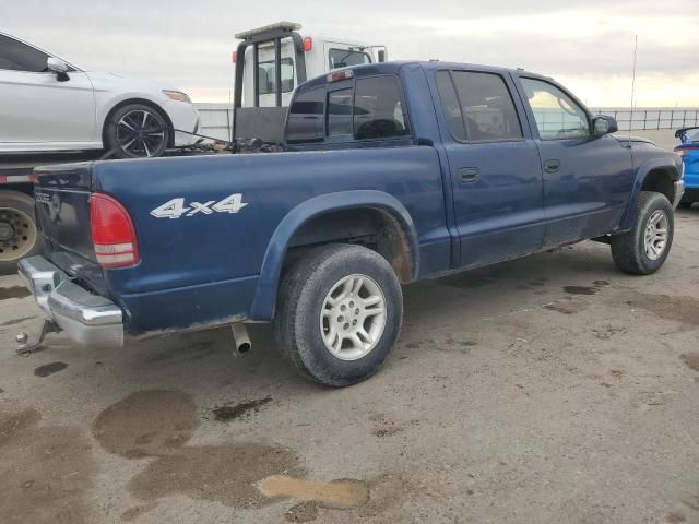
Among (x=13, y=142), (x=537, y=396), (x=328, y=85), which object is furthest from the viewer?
(x=13, y=142)

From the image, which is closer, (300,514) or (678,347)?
(300,514)

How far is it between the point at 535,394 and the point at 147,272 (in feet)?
7.02

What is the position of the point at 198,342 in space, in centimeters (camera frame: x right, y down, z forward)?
(-111, 59, 421)

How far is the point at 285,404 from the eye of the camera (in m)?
3.19

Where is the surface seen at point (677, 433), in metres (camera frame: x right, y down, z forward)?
(1.56, 0.82, 2.73)

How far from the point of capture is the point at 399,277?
3680mm

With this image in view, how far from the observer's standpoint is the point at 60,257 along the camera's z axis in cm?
333

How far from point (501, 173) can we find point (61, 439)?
123 inches

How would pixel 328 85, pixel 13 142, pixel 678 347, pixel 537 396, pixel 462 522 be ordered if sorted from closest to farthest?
pixel 462 522, pixel 537 396, pixel 678 347, pixel 328 85, pixel 13 142

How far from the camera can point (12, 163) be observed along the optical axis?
20.0ft

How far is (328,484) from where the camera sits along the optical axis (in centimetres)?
244

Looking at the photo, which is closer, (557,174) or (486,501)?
(486,501)

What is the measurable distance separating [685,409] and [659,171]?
3.48m

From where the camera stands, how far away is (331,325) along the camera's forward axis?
3242 millimetres

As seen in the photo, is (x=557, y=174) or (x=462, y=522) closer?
(x=462, y=522)

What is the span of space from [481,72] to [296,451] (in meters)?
2.95

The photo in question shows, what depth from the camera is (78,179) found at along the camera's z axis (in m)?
2.77

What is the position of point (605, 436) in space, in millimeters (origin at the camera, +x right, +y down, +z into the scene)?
(1217, 828, 2723)

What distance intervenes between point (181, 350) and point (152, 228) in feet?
5.54

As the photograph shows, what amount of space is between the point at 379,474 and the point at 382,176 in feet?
5.42

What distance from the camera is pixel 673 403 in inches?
119

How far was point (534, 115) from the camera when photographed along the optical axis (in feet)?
14.4
